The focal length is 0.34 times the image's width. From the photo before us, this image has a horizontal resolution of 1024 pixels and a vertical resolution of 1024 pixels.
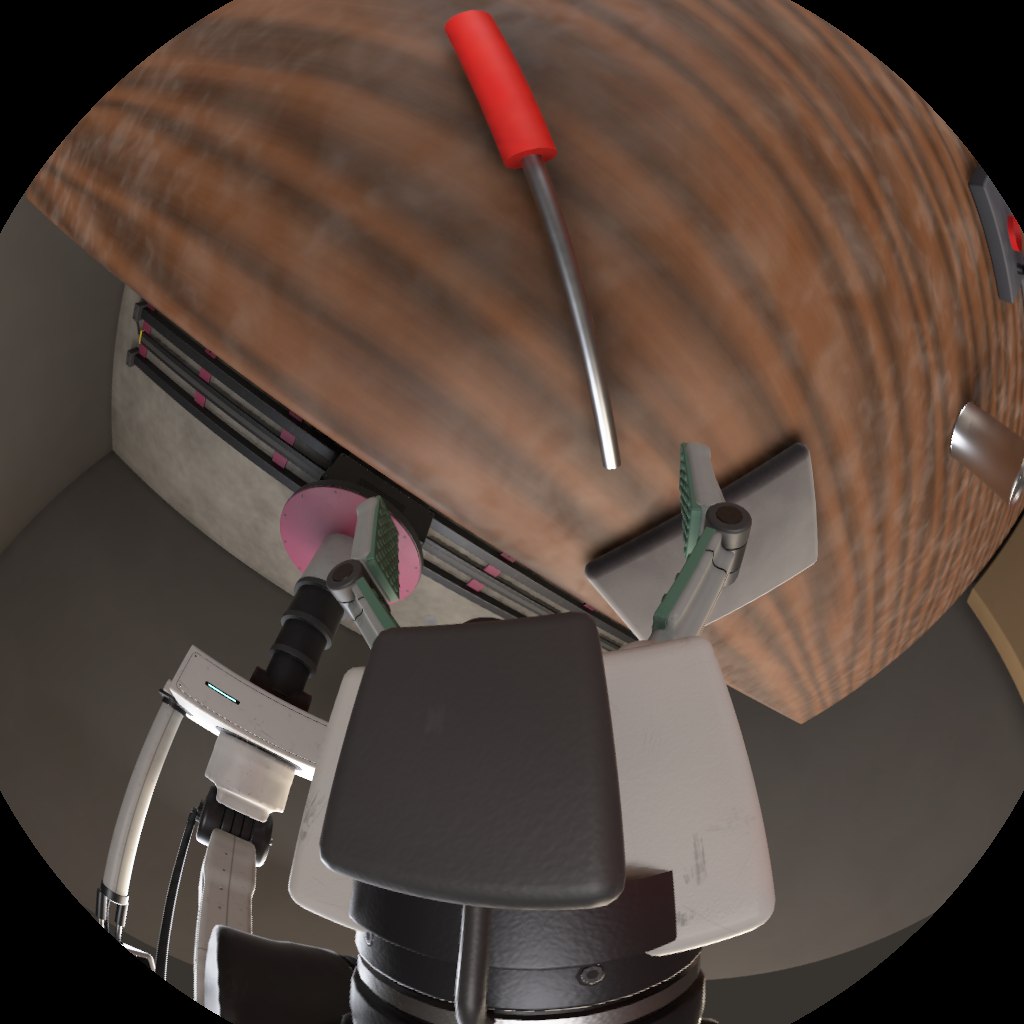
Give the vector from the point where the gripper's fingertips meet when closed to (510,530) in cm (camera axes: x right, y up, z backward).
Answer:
(-0.9, -2.2, -6.9)

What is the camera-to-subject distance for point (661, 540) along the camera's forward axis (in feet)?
0.686

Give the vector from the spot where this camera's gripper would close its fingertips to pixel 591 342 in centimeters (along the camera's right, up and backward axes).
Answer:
(2.8, 6.6, 1.5)

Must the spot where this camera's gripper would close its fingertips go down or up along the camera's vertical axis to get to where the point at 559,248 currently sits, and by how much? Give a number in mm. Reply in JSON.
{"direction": "up", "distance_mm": 101}

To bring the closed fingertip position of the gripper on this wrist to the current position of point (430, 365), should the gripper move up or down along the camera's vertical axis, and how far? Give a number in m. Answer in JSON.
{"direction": "up", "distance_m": 0.065}

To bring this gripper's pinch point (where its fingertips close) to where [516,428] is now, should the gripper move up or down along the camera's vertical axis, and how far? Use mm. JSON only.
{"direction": "up", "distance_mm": 35}

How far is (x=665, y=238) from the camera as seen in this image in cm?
12.2

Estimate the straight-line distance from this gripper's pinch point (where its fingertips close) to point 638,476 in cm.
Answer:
8.1

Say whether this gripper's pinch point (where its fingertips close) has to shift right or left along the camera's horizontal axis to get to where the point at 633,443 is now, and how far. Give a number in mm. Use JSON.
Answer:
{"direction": "right", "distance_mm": 61}

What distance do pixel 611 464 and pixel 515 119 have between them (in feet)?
0.573

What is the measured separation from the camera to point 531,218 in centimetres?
12.2

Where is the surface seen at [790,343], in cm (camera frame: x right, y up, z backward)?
(16.3, 9.8, -14.3)

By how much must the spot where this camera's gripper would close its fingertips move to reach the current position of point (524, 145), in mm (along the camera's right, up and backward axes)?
(-3, 137, 72)

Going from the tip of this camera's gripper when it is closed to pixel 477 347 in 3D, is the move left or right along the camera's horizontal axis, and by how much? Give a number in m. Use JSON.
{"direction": "left", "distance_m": 0.025}

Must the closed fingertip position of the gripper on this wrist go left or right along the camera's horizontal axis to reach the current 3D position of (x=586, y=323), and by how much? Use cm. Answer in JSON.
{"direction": "right", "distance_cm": 2.5}

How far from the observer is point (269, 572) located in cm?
142.5

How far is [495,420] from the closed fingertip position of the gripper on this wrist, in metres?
0.050

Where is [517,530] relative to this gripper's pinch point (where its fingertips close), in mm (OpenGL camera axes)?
(-5, -22, -68)
